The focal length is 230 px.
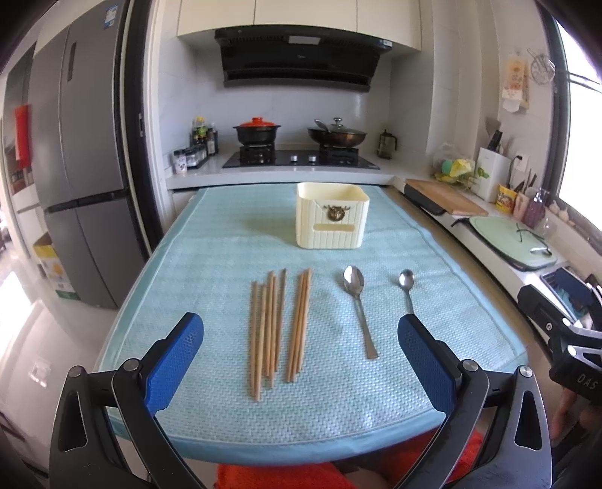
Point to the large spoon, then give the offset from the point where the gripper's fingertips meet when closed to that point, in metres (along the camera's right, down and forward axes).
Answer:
(358,301), offset (0.107, 0.060, 0.276)

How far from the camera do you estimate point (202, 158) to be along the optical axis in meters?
1.080

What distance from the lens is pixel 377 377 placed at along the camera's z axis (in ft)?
0.908

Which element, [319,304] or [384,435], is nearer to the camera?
[384,435]

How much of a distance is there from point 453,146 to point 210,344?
4.326ft

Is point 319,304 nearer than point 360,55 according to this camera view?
Yes

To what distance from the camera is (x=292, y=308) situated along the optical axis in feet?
1.285

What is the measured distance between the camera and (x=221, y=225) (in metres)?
0.632

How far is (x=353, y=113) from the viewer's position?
1.293 meters

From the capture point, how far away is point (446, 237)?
627 mm

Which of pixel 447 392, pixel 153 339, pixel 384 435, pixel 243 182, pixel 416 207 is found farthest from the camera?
pixel 243 182

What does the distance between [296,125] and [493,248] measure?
127.2cm

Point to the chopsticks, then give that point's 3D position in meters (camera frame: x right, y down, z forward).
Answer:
(278, 323), at (-0.033, 0.120, 0.362)

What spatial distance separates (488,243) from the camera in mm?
466

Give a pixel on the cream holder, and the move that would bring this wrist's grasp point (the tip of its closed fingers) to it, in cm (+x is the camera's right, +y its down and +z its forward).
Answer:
(331, 220), offset (7.2, -9.7, 37.5)

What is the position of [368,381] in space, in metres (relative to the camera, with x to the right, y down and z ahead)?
(0.095, 0.181, 0.271)

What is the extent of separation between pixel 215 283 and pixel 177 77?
1.057m

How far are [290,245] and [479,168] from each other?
100.6 cm

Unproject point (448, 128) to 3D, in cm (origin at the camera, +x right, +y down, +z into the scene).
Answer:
(78.3, -63.1, 91.6)

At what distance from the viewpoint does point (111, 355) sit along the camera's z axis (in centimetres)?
25.7
